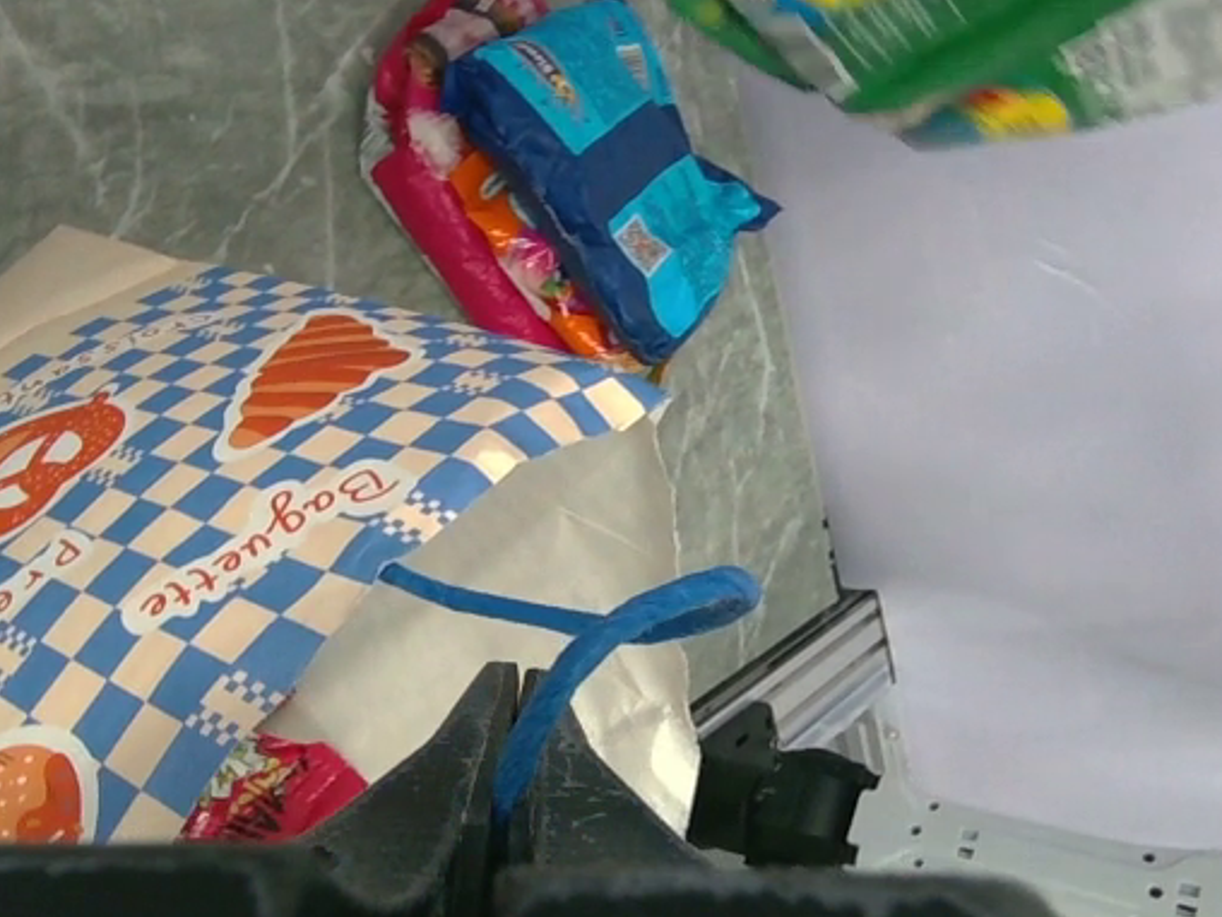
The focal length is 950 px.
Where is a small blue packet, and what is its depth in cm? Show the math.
Location: (568, 102)
Edges: (520, 35), (716, 297)
Size in the image = sqrt((716 - 520)^2 + (297 - 35)^2) = 327 px
Actual size: about 17.5 cm
Depth = focal length * actual size / size in the image = 950 * 17.5 / 327 = 50.8 cm
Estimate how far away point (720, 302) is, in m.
0.716
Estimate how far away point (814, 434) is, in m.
0.850
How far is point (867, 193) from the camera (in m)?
0.735
